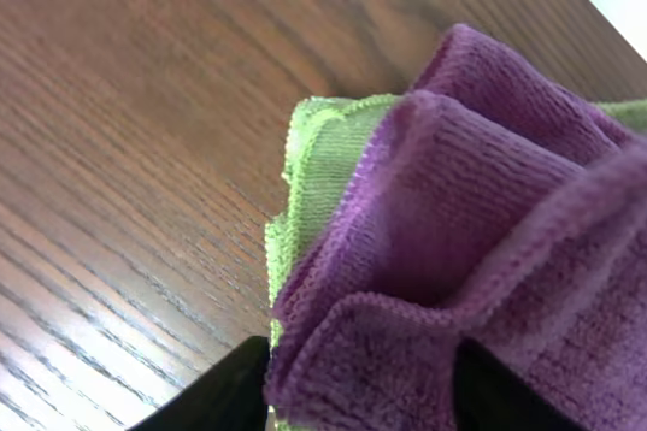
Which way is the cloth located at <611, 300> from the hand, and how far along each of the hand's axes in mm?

72 mm to the right, 3 mm up and 17 mm forward.

